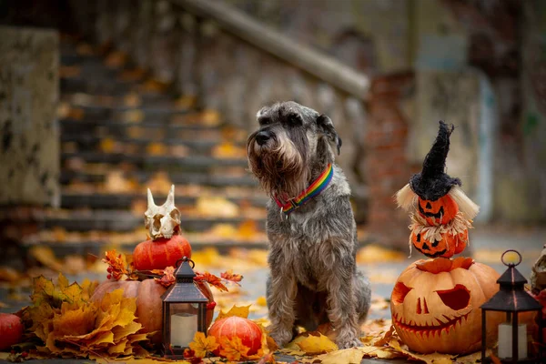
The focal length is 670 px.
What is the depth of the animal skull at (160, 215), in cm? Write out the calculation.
Edges: (171, 184), (171, 237)
True size ≈ 30.5 cm
Size in pixels = 237 − 184 = 53 px
Distance = focal length × true size ÷ size in pixels = 670 × 30.5 ÷ 53 = 385.6 cm
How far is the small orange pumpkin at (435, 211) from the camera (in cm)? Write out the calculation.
Edges: (417, 210), (458, 210)
True size ≈ 21.8 cm
Size in pixels = 458 − 417 = 41 px
Distance = focal length × true size ÷ size in pixels = 670 × 21.8 ÷ 41 = 356.2 cm
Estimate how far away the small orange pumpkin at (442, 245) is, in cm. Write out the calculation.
Edges: (411, 243), (468, 240)
True size ≈ 30.6 cm
Size in pixels = √((468 − 411)² + (243 − 240)²) = 57 px
Distance = focal length × true size ÷ size in pixels = 670 × 30.6 ÷ 57 = 359.7 cm
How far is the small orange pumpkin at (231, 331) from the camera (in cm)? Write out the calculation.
Edges: (209, 328), (261, 347)
True size ≈ 29.2 cm
Size in pixels = √((261 − 209)² + (347 − 328)²) = 55 px
Distance = focal length × true size ÷ size in pixels = 670 × 29.2 ÷ 55 = 355.7 cm
